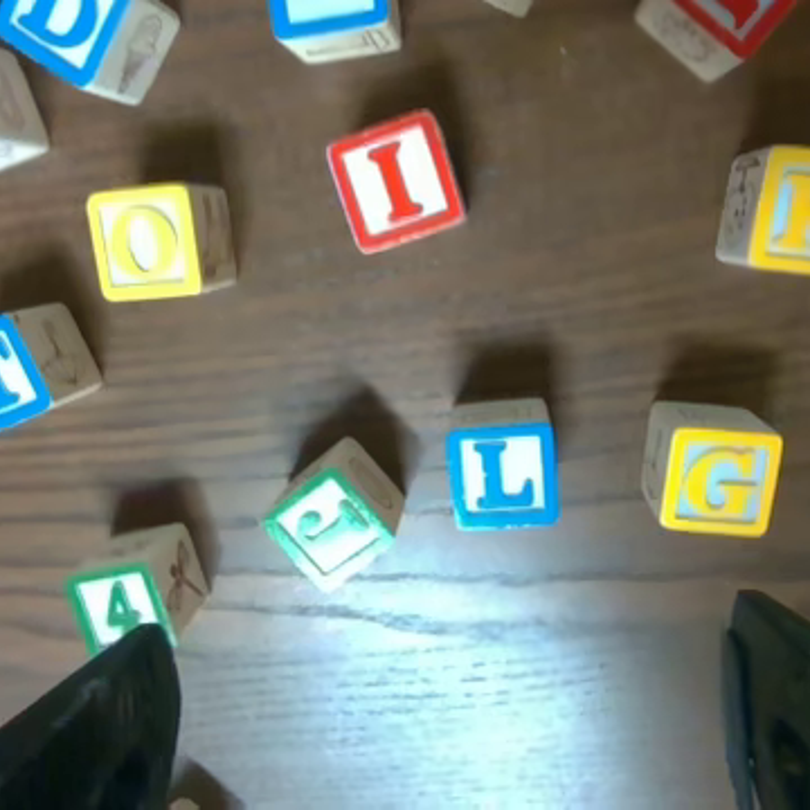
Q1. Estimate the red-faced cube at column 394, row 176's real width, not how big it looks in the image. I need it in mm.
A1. 31 mm or so.

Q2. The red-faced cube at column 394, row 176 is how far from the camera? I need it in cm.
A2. Its depth is about 19.1 cm.

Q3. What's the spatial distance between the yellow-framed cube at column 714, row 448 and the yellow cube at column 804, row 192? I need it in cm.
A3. Looks like 7.0 cm.

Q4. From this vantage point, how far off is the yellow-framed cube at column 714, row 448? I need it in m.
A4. 0.200 m from the camera.

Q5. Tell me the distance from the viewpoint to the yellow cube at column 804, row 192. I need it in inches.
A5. Approximately 7.2 in.

